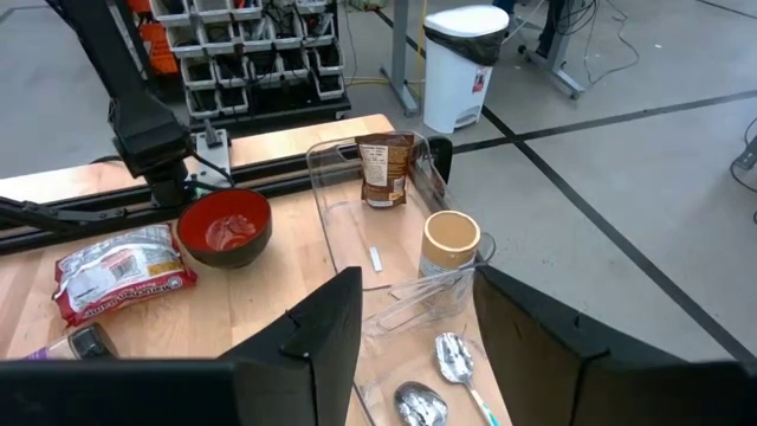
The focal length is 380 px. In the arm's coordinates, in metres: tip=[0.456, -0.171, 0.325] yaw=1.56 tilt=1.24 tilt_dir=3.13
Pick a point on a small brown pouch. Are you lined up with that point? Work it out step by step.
Small brown pouch: pixel (385, 169)
Spot straight below the gripper: below the picture
Error right in the picture ≈ -0.007 m
Error up in the picture ≈ 0.379 m
Picture right, in the arm's axes = (cos(yaw), sin(yaw)) = (cos(1.56), sin(1.56)) = (0.011, 1.000)
Picture up, in the arm's axes = (-sin(yaw), cos(yaw)) = (-1.000, 0.011)
Move = error right * picture right + error up * picture up = -0.007 * (0.011, 1.000) + 0.379 * (-1.000, 0.011) = (-0.379, -0.003) m
Goal = tip + move = (0.456, -0.171) + (-0.379, -0.003) = (0.077, -0.174) m
Length of the move = sqrt((-0.379)^2 + (-0.003)^2) = 0.379 m
Lined up (within 0.02 m)? 0.379 >= 0.02, so no
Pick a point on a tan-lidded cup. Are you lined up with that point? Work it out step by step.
Tan-lidded cup: pixel (451, 240)
Spot straight below the gripper: below the picture
Error right in the picture ≈ 0.061 m
Error up in the picture ≈ 0.219 m
Picture right, in the arm's axes = (cos(yaw), sin(yaw)) = (cos(1.56), sin(1.56)) = (0.011, 1.000)
Picture up, in the arm's axes = (-sin(yaw), cos(yaw)) = (-1.000, 0.011)
Move = error right * picture right + error up * picture up = 0.061 * (0.011, 1.000) + 0.219 * (-1.000, 0.011) = (-0.218, 0.063) m
Goal = tip + move = (0.456, -0.171) + (-0.218, 0.063) = (0.238, -0.108) m
Length of the move = sqrt((-0.218)^2 + 0.063^2) = 0.227 m
Lined up (within 0.02 m)? 0.227 >= 0.02, so no
